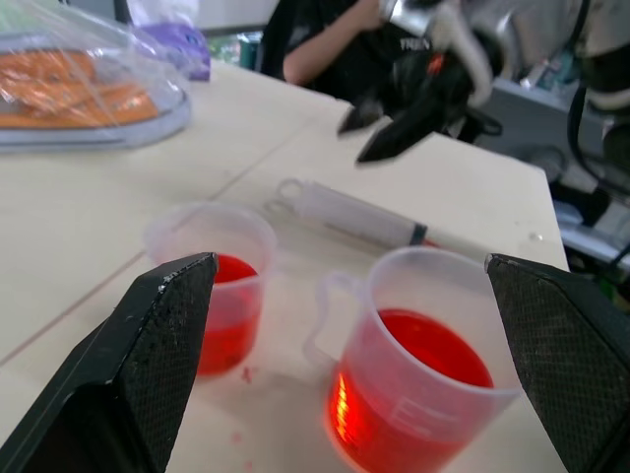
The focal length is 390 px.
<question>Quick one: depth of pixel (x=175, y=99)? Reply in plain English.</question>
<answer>The camera is 480 millimetres from pixel (x=175, y=99).</answer>
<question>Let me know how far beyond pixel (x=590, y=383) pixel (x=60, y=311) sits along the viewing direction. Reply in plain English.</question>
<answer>Just about 185 millimetres.</answer>
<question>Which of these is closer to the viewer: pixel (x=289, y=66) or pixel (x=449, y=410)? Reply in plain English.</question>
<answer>Pixel (x=449, y=410) is closer.</answer>
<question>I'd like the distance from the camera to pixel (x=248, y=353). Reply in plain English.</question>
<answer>The camera is 257 millimetres from pixel (x=248, y=353).</answer>
